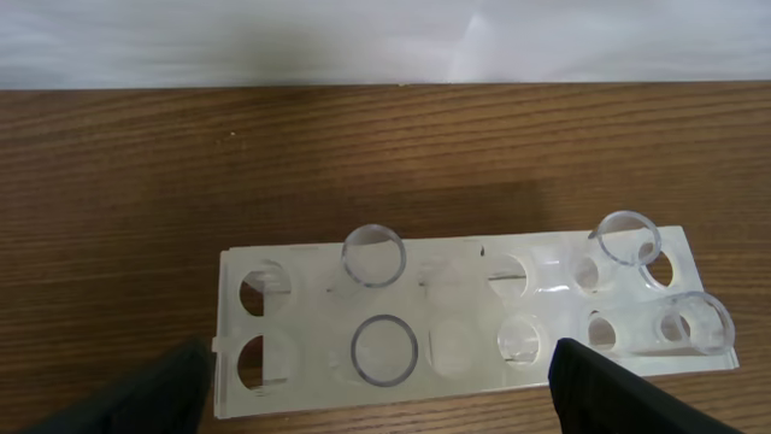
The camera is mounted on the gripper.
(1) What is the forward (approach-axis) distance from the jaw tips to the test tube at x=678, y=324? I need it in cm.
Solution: 4.7cm more.
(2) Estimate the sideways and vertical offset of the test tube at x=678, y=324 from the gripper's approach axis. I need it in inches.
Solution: You'd move 4.3in right and 1.0in down.
